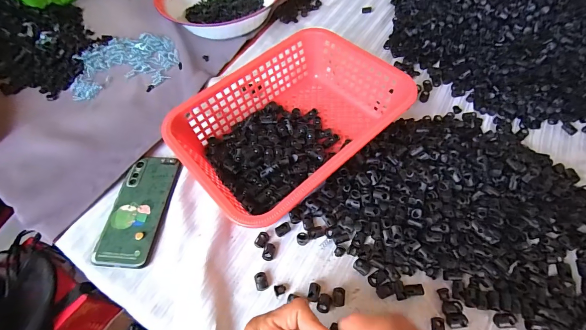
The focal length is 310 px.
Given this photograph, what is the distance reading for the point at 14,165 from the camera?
19.01 inches

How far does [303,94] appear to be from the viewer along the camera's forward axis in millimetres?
521

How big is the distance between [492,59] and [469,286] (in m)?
0.370

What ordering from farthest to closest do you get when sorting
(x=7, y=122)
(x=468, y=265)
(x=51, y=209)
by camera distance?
1. (x=7, y=122)
2. (x=51, y=209)
3. (x=468, y=265)

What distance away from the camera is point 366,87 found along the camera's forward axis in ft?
1.549

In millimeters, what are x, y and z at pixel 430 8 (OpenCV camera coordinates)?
(255, -291, 577)

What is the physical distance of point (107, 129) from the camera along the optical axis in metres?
0.509

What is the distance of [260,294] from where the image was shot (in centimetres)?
36.2

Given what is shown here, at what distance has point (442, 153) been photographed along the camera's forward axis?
1.343 ft

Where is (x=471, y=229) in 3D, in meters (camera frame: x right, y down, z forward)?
(0.213, 0.076, 0.371)

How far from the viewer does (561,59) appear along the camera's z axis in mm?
465

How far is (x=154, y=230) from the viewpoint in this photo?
0.407m

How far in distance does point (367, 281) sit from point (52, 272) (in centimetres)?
58.2

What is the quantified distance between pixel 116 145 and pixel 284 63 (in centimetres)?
29.6

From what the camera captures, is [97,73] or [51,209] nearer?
[51,209]

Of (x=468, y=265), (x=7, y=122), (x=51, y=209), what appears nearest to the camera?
(x=468, y=265)

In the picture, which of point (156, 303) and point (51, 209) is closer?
point (156, 303)

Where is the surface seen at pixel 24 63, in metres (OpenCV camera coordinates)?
(-0.503, -0.190, 0.581)

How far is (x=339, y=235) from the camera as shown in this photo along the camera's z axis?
1.291ft

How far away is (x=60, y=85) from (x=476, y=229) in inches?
27.80

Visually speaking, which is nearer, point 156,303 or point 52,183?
point 156,303

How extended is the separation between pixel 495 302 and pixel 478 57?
1.270ft

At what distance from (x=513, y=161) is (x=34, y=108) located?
29.51 inches
